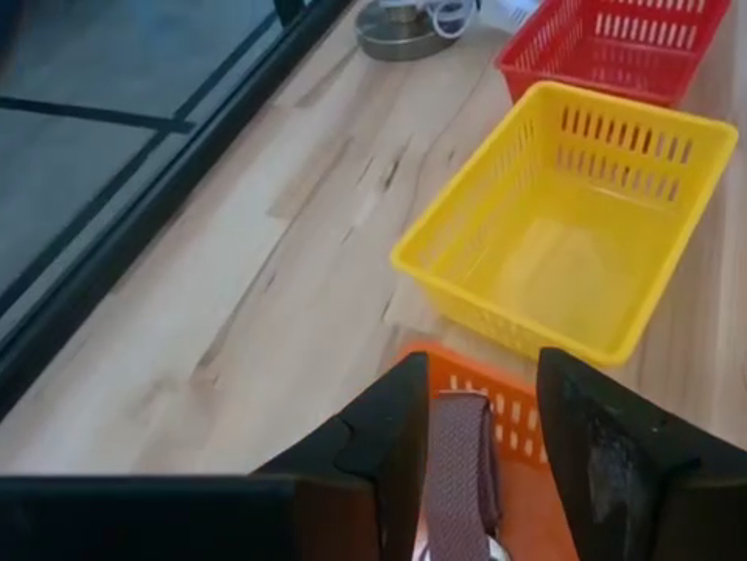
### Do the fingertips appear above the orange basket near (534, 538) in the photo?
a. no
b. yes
b. yes

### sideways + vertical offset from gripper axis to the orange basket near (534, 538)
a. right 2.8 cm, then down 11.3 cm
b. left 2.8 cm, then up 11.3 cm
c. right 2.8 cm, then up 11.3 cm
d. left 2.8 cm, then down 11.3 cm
a. right 2.8 cm, then down 11.3 cm

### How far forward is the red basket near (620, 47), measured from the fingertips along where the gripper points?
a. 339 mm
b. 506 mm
a. 339 mm

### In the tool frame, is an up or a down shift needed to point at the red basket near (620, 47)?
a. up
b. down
a. up

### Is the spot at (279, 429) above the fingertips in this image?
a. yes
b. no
b. no

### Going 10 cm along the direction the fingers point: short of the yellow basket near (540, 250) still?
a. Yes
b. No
a. Yes

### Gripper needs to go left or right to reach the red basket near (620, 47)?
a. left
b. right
b. right

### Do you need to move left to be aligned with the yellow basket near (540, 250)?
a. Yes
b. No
b. No

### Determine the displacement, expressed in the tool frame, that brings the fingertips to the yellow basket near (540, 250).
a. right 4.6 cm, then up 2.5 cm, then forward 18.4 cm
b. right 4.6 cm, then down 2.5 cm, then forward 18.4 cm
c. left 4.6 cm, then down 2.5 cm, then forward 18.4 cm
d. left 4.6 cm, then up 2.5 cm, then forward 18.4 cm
b. right 4.6 cm, then down 2.5 cm, then forward 18.4 cm

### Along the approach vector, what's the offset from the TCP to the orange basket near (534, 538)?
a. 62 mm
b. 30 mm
a. 62 mm

